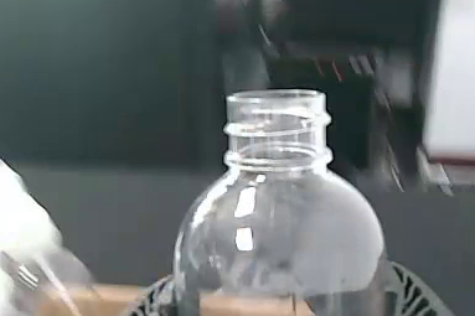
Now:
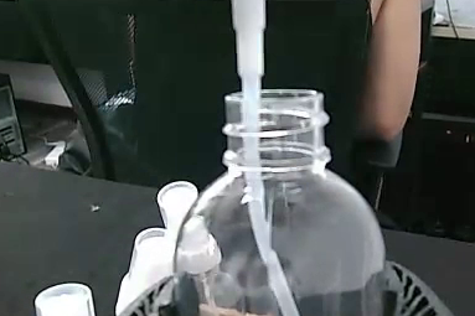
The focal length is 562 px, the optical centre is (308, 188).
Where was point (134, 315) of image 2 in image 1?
on the gripper
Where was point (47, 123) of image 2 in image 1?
out of view
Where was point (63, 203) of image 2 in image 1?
out of view
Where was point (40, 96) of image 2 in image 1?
out of view
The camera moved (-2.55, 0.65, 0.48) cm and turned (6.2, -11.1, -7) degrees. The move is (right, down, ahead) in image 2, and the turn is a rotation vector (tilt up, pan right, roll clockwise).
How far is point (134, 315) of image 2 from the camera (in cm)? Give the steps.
In image 1: it moves with the camera, so can't triangulate
Depth by eye ~ 11.1 cm
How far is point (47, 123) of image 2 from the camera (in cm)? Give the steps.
In image 1: out of view, so can't triangulate
Depth by eye ~ 196.2 cm
